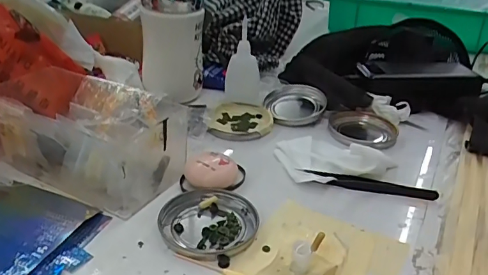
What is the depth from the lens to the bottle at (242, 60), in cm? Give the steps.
Edges: (245, 16), (248, 104)
True span across the view ≈ 11.2 cm
Span in pixels = √((248 - 245)² + (104 - 16)²) = 88 px
Focal length ≈ 440 px
Distance from the camera = focal length · true span / span in pixels = 440 · 11.2 / 88 = 56.0 cm
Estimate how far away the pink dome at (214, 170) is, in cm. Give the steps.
Edges: (184, 169), (238, 170)
True span across the view ≈ 5.0 cm
Span in pixels = √((238 - 184)² + (170 - 169)²) = 54 px
Distance from the camera = focal length · true span / span in pixels = 440 · 5.0 / 54 = 40.7 cm
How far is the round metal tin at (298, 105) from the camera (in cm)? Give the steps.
Edges: (263, 105), (327, 105)
True span across the view ≈ 7.9 cm
Span in pixels = 327 - 263 = 64 px
Distance from the camera = focal length · true span / span in pixels = 440 · 7.9 / 64 = 54.3 cm
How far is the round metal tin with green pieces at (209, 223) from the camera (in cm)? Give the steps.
Edges: (157, 223), (259, 223)
True span across the view ≈ 8.3 cm
Span in pixels = 259 - 157 = 102 px
Distance from the camera = focal length · true span / span in pixels = 440 · 8.3 / 102 = 35.8 cm
